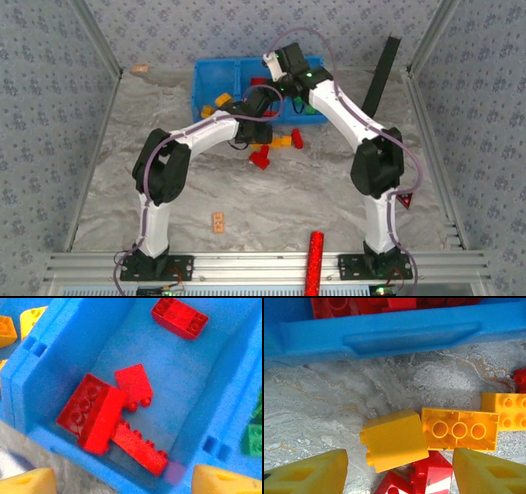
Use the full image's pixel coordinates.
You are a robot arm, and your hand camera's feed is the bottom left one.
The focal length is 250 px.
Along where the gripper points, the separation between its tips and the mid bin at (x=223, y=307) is 21.7 centimetres.
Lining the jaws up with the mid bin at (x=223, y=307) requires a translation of 11.3 centimetres right and 3.1 centimetres up.
